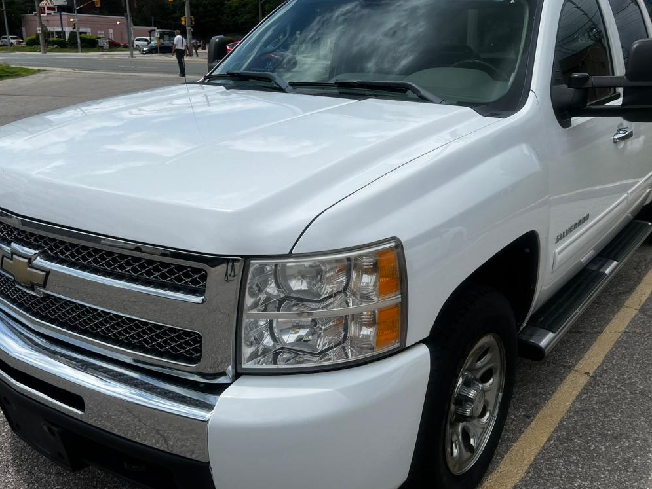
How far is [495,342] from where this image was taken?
2438 mm

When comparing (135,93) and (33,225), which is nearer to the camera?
(33,225)

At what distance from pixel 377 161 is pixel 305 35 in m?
1.67

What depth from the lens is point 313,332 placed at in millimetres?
1769

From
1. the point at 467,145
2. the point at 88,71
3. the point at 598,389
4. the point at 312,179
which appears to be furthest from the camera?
the point at 88,71

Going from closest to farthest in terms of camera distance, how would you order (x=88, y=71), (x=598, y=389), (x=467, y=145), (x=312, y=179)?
(x=312, y=179) < (x=467, y=145) < (x=598, y=389) < (x=88, y=71)

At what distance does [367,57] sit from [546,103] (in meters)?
0.88

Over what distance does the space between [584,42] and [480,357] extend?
5.92 ft

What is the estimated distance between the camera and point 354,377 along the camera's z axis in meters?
1.75

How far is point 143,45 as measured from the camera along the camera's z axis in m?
71.0

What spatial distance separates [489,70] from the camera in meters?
2.87

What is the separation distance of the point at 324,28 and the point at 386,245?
1.98 m

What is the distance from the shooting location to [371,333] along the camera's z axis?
1.79 m

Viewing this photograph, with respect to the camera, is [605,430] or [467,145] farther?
[605,430]

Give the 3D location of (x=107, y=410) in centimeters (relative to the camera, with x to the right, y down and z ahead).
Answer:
(-60, 46, 186)

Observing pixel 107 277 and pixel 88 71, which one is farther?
pixel 88 71

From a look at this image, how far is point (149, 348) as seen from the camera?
6.23 feet

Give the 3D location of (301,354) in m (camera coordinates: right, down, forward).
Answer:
(-0.06, 0.29, 1.77)

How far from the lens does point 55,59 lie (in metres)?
45.8

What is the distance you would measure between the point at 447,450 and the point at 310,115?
1.30 m

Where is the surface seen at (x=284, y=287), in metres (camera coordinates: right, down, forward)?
(-0.11, 0.11, 1.73)

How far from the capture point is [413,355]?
6.10 feet

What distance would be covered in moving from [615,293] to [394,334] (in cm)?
322
